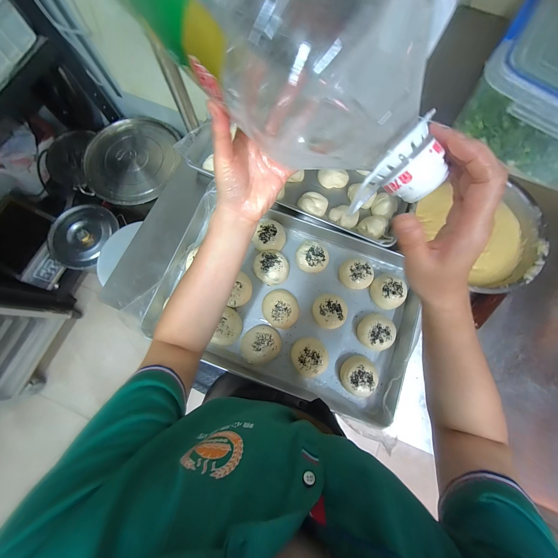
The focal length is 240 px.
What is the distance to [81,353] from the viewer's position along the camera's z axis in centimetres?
142.5

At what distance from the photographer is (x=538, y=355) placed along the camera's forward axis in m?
0.62

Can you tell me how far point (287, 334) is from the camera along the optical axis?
59.8cm

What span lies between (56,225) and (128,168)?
0.42 meters

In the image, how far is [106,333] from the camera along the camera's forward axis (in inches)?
57.62

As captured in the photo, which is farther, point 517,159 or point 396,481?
point 517,159

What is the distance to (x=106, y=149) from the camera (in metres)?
1.09

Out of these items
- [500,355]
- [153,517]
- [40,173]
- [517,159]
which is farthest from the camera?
[40,173]

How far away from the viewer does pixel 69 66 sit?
0.96m

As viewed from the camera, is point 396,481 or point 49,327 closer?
point 396,481

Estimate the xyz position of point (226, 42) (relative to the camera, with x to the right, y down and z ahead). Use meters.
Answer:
(-0.030, -0.134, 0.137)

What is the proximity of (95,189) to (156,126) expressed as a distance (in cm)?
43.0

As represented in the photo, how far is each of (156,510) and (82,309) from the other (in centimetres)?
164.6

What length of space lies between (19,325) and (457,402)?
1.61 m

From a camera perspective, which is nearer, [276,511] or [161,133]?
[276,511]

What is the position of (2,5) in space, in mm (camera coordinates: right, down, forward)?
(-847, -838, 740)

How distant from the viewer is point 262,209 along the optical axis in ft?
0.97

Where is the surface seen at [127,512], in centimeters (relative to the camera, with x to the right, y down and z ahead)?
(-10.2, 15.7, 16.2)

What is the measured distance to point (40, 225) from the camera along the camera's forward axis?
1.37m

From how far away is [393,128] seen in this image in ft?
0.56

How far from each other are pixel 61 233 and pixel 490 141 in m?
1.50

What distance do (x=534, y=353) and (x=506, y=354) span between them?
84mm

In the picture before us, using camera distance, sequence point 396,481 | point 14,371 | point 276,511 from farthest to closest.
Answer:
point 14,371 > point 396,481 > point 276,511
